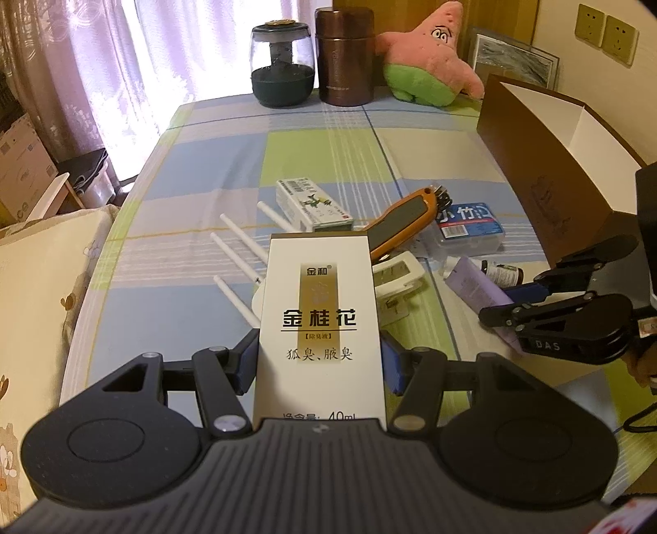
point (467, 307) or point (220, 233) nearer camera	point (467, 307)
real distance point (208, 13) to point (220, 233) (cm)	133.4
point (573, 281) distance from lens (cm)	18.7
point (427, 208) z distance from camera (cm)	26.9
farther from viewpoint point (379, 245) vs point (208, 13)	point (208, 13)
